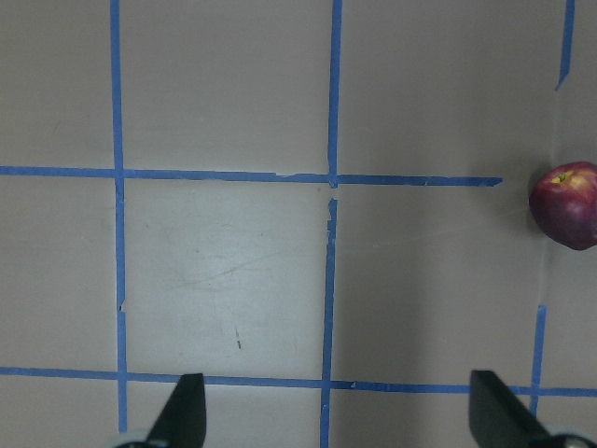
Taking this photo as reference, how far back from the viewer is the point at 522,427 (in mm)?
110

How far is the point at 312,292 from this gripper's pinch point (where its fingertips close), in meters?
0.333

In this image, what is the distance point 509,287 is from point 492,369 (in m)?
0.096

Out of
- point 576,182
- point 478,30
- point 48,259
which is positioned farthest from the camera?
point 48,259

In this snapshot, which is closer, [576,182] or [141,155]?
[576,182]

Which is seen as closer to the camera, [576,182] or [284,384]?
[576,182]

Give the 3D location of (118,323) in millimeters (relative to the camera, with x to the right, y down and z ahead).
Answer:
(-213, 114, 504)

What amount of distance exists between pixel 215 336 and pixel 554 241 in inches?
15.61

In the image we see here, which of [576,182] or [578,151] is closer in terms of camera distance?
[576,182]

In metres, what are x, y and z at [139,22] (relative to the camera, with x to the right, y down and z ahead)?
(-0.174, -0.218, 0.465)

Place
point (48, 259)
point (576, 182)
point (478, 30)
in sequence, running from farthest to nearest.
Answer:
point (48, 259)
point (478, 30)
point (576, 182)

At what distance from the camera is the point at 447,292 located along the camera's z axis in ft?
1.600

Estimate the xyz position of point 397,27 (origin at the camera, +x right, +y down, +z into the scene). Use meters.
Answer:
(0.102, -0.210, 0.457)

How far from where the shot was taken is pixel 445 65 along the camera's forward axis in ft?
1.509

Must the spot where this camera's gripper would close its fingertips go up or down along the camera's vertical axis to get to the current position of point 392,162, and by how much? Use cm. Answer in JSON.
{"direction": "up", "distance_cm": 12.6}

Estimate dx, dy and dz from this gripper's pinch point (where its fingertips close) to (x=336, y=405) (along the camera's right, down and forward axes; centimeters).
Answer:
(2.9, 15.3, 34.7)

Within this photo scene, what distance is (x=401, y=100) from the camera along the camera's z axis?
0.465 meters

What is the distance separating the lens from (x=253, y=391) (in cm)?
50.8

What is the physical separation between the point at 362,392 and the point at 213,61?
40.9 cm

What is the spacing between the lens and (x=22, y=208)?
0.492 metres

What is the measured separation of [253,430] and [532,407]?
327mm

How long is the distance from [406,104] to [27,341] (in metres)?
0.513

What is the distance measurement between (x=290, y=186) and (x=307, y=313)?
0.146 meters

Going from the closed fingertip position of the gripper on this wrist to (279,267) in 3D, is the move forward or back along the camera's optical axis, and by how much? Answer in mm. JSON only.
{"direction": "forward", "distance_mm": 330}

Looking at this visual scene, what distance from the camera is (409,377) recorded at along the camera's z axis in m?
0.500

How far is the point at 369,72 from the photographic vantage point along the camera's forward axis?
0.463 metres

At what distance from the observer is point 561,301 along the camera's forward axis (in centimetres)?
48.4
